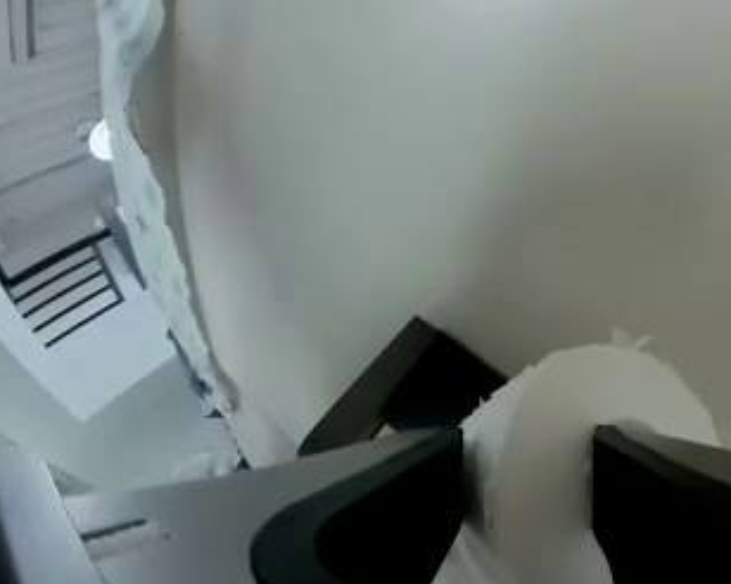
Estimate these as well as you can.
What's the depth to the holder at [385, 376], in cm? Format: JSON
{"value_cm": 19.9}
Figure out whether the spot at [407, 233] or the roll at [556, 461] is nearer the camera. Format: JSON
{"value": "roll at [556, 461]"}
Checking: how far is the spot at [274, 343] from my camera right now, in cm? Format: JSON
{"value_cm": 46.9}
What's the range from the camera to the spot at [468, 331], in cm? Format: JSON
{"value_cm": 20.4}
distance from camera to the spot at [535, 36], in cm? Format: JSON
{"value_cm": 10.0}
